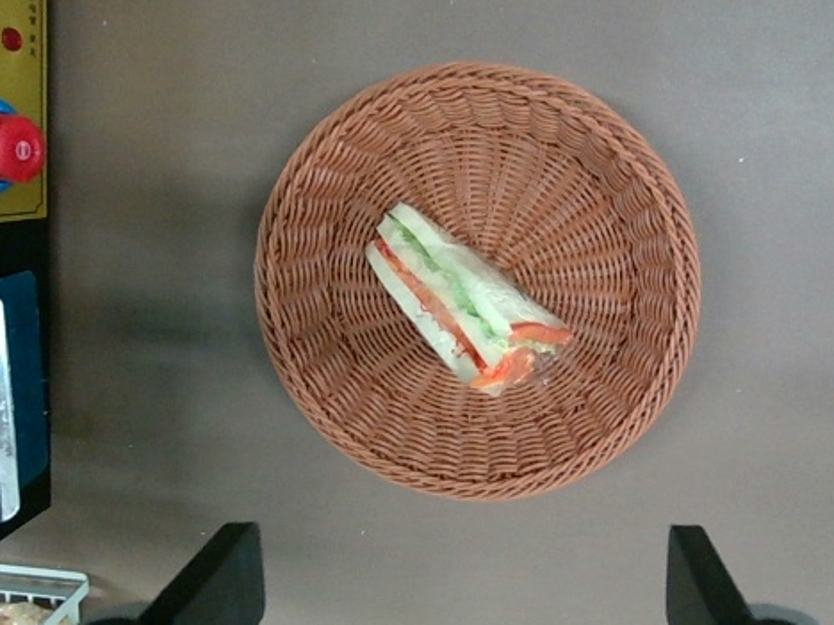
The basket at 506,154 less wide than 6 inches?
no
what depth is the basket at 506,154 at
18.5 inches
